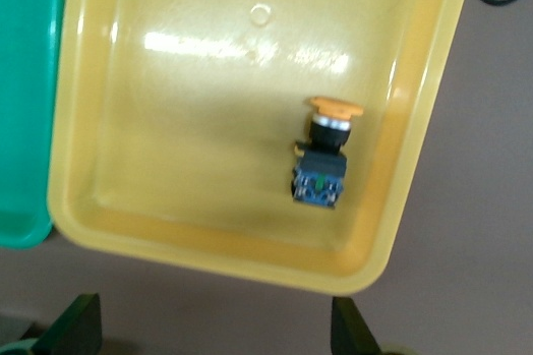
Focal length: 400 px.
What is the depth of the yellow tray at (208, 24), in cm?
28.4
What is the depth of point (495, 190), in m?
0.32
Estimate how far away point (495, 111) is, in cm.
30.4
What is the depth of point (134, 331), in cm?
35.0
